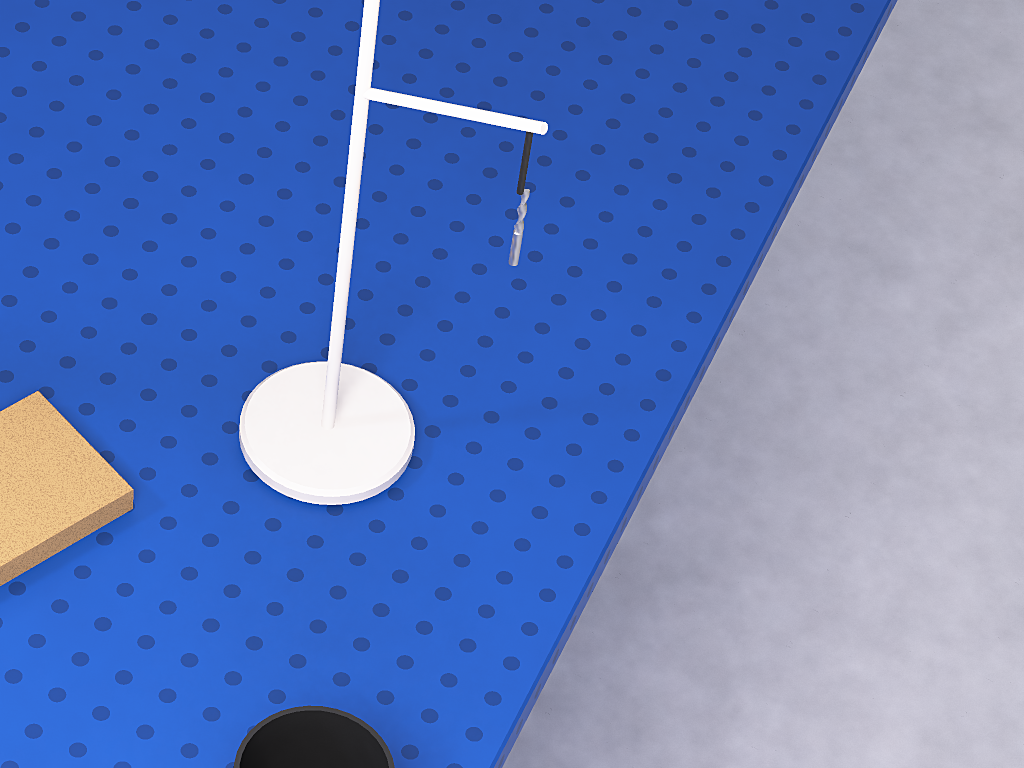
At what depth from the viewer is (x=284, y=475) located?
190.8cm

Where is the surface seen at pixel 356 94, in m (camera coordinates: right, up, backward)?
(-0.085, 0.157, -1.722)

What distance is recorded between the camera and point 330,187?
2.088 metres

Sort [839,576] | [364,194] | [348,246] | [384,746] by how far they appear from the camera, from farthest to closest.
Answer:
1. [839,576]
2. [364,194]
3. [348,246]
4. [384,746]

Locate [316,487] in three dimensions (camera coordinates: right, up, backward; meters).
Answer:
(-0.118, -0.062, -1.904)

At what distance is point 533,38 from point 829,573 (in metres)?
0.705

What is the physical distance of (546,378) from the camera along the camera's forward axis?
2000 millimetres

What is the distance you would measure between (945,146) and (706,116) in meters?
0.956

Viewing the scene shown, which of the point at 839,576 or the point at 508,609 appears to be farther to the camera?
the point at 839,576

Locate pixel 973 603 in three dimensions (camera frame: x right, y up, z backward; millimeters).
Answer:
(396, -188, -2717)

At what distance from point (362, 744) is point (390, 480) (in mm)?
253

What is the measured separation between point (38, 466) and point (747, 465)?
3.378 feet

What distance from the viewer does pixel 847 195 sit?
3.022 meters

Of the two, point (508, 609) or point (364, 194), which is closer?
point (508, 609)

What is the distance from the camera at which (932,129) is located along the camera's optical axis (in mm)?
3094

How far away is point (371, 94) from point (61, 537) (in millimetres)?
342

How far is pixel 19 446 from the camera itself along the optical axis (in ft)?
6.206

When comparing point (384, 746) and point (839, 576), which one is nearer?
point (384, 746)

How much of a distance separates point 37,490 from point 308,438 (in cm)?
16.9

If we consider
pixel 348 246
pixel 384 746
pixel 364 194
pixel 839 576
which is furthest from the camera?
pixel 839 576

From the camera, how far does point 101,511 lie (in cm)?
187.2

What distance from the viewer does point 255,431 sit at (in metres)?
1.927

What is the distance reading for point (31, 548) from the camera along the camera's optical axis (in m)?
1.844
